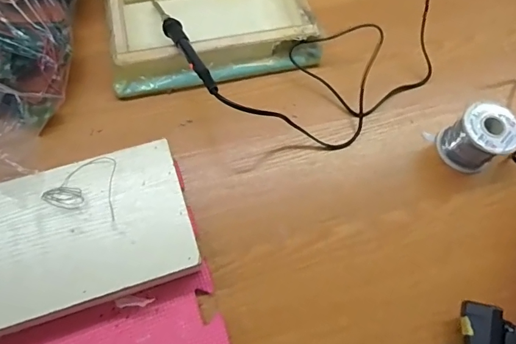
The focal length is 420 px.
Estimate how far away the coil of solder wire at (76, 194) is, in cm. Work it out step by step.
Edge pixels: (40, 196), (112, 196)
Real size ~ 7.0 cm
Size in pixels = 112 - 40 = 72 px
Depth = focal length * real size / size in pixels = 420 * 7.0 / 72 = 40.8 cm
